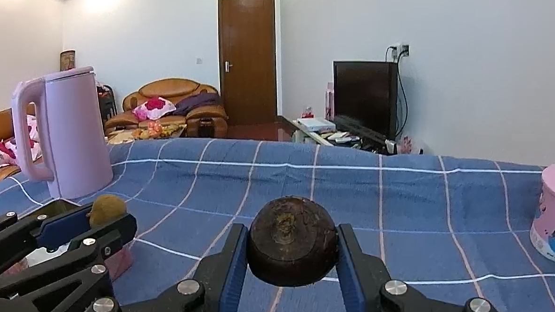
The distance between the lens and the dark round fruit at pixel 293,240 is 107mm.
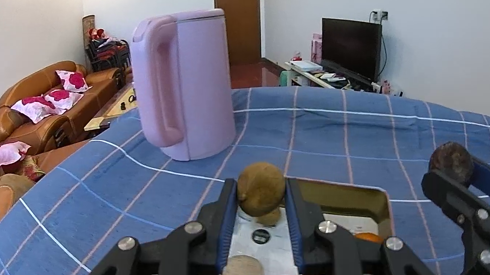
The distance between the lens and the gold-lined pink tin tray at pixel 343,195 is 210mm.
